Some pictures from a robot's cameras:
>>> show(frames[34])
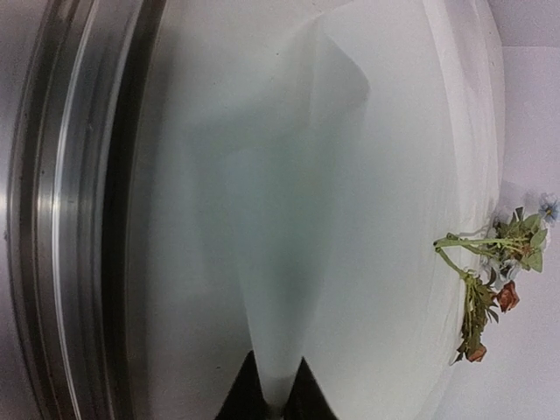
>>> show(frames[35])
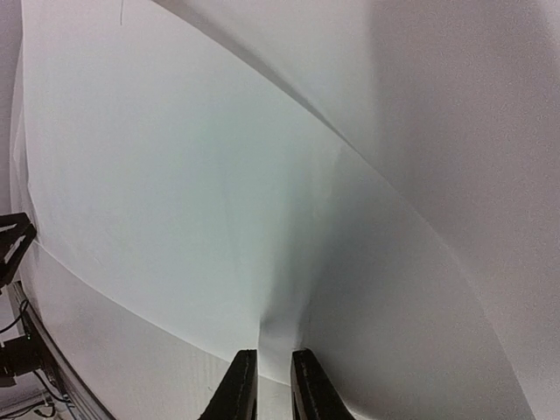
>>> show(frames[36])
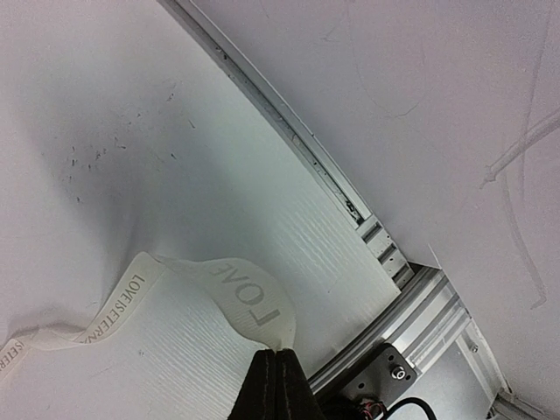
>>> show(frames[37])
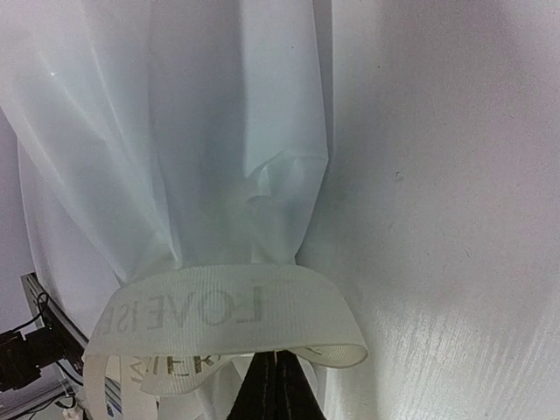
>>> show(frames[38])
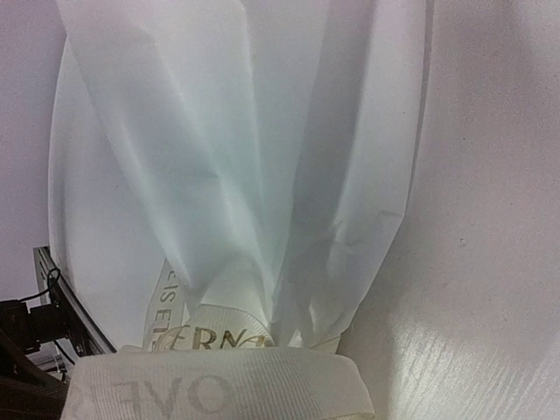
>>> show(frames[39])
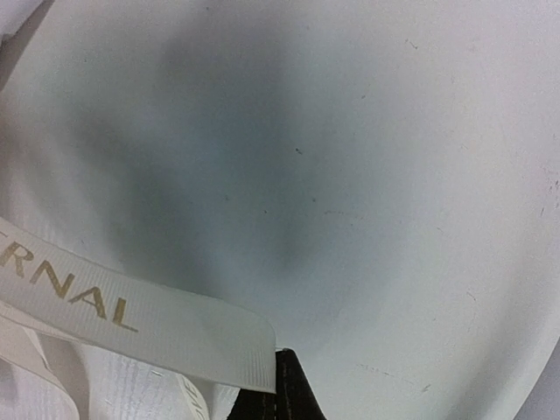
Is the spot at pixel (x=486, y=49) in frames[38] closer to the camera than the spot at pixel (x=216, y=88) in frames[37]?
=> yes
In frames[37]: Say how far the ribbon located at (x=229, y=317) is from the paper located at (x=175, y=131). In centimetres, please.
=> around 10.1 centimetres
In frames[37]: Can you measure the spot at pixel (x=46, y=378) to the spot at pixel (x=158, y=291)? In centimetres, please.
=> around 75.5 centimetres
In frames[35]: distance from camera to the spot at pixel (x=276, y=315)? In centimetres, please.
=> around 9.8 centimetres
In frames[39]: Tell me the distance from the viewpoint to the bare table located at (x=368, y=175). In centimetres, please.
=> around 11.6 centimetres
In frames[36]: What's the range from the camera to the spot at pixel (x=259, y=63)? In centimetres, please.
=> around 24.6 centimetres
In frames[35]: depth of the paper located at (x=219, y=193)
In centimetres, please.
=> around 10.5 centimetres
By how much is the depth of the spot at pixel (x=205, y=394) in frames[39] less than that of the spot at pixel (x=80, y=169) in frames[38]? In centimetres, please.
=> 22.6 centimetres
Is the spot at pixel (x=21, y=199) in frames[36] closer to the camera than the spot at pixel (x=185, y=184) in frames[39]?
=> no
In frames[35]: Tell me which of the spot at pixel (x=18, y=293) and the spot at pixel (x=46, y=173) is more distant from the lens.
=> the spot at pixel (x=18, y=293)
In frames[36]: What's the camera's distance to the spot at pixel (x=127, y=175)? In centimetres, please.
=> around 23.4 centimetres
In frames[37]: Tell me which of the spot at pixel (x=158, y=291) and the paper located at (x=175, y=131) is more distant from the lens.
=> the paper located at (x=175, y=131)
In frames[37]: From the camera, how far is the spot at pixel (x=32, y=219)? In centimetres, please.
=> around 41.9 centimetres
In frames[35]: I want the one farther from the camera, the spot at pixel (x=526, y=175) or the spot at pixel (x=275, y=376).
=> the spot at pixel (x=275, y=376)
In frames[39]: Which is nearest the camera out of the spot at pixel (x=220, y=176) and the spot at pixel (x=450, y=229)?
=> the spot at pixel (x=220, y=176)
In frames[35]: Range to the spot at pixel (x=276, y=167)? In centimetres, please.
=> around 9.1 centimetres
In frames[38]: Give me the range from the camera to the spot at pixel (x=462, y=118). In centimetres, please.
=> around 9.6 centimetres
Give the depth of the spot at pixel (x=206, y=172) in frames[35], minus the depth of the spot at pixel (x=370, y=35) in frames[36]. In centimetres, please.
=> -2.9 centimetres
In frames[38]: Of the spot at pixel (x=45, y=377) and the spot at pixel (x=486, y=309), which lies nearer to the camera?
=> the spot at pixel (x=45, y=377)
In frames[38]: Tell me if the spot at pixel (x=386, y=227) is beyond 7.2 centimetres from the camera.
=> yes
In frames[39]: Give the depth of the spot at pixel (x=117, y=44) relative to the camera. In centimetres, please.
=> around 8.7 centimetres
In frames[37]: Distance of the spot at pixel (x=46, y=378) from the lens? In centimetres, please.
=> around 50.2 centimetres
